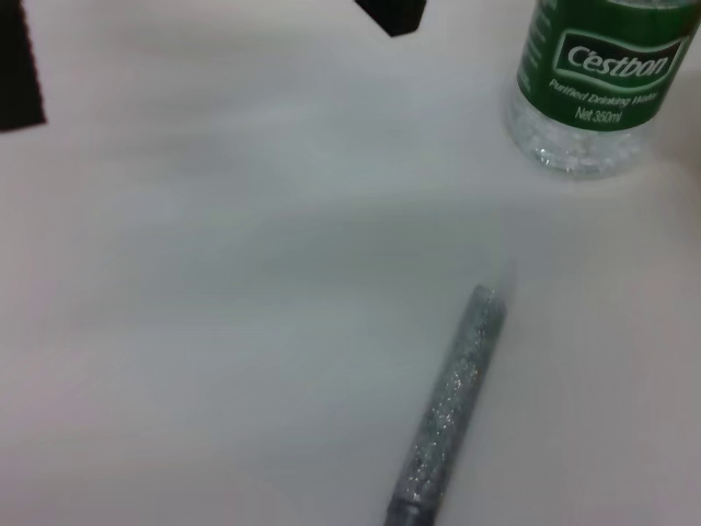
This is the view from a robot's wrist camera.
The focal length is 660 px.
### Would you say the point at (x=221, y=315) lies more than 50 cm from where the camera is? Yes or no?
no

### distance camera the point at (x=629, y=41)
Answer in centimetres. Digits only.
22.7

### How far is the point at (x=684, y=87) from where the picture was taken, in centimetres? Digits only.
31.9

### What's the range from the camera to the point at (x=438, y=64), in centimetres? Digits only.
32.7

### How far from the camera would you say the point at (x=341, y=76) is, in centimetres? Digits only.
32.0

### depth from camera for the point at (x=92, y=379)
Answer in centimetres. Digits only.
22.2

